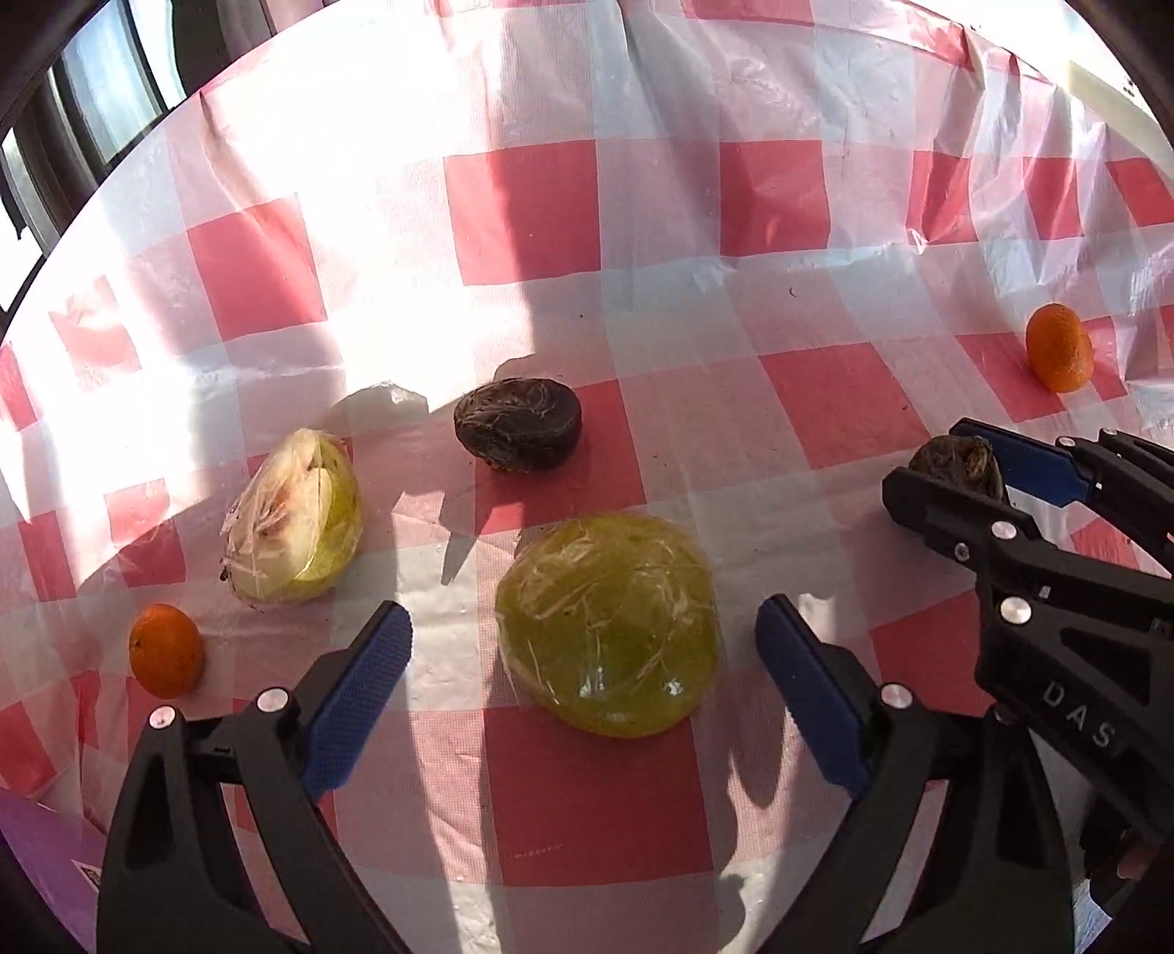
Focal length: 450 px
With the gripper opened to 3.3in, will the small dark fruit @ (523, 425) fit between the fingers? Write 1 for yes and 0 for no.
1
Tell me the distance between the camera and the small dark fruit @ (523, 425). Roughly is fine.
5in.
